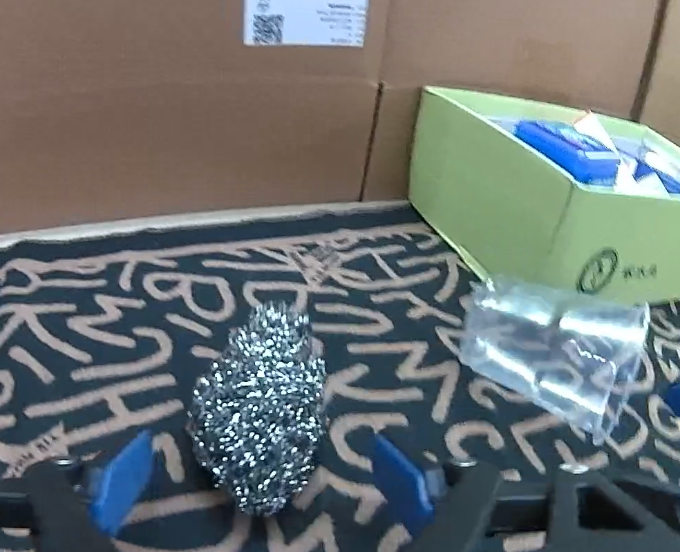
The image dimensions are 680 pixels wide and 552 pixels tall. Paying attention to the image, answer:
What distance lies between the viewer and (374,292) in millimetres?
283

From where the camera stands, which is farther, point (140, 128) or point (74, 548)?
point (140, 128)

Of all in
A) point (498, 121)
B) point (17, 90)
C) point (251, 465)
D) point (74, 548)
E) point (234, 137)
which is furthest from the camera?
point (498, 121)

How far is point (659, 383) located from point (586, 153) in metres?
0.137

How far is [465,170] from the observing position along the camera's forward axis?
322mm

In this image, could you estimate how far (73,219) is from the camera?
0.976 ft

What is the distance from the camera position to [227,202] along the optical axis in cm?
34.1

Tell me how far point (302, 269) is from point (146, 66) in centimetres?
15.1

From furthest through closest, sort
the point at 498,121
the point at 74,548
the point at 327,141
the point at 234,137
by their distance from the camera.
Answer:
1. the point at 498,121
2. the point at 327,141
3. the point at 234,137
4. the point at 74,548

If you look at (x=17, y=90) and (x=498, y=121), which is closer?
(x=17, y=90)

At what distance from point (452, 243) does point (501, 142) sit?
0.272 ft

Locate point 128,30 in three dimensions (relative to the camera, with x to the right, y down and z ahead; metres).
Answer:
(-0.114, -0.142, 0.250)

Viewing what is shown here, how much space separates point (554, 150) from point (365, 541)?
221mm

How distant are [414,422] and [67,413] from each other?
0.142m

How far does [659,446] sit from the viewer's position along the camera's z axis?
21.5cm

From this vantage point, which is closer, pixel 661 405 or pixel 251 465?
pixel 251 465

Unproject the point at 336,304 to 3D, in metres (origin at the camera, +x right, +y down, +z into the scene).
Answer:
(-0.002, 0.015, 0.267)

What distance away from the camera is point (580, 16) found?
1.239 ft

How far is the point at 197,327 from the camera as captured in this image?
234 mm

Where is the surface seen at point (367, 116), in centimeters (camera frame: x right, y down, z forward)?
(2.2, -11.2, 35.1)

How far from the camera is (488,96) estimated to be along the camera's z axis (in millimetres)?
369

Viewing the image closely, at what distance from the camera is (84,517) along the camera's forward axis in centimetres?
6.9

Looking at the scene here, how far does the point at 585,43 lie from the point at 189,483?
46.4 centimetres
